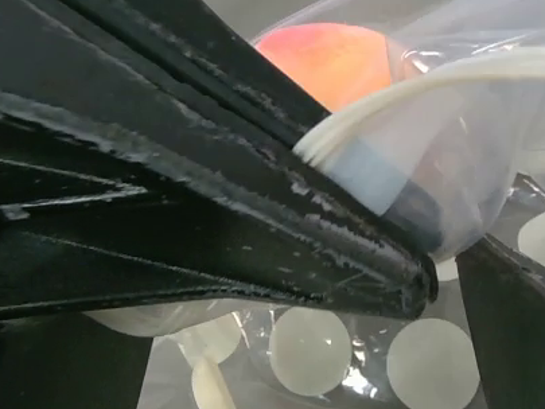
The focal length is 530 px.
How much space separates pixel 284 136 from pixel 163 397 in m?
0.188

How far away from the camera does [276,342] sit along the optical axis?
0.205 meters

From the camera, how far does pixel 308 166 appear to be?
63 mm

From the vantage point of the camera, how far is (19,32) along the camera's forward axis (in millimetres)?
51

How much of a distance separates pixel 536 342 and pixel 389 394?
95 mm

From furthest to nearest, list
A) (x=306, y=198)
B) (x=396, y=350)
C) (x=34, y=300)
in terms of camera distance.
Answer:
(x=396, y=350) → (x=34, y=300) → (x=306, y=198)

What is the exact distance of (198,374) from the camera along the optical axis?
218mm

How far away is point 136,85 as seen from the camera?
0.055 metres

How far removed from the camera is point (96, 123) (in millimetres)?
52

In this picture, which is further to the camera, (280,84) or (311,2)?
(311,2)

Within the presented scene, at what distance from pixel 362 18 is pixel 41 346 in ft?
0.825

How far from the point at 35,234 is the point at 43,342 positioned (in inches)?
0.79

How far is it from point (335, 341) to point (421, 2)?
0.618 ft

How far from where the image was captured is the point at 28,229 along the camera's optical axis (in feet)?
0.256

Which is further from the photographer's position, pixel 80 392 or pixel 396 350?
pixel 396 350

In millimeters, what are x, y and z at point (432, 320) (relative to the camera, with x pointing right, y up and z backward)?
(56, -41, -182)

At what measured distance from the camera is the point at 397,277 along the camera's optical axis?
0.216 ft

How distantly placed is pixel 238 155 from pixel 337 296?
24 mm

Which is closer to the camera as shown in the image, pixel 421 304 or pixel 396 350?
pixel 421 304

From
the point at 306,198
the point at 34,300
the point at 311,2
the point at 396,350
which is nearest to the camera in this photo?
the point at 306,198

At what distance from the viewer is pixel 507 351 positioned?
0.110 metres

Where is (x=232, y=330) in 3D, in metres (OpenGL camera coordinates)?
(-0.016, -0.050, -0.217)

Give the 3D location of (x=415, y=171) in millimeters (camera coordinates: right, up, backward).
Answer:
(19, 4, -68)
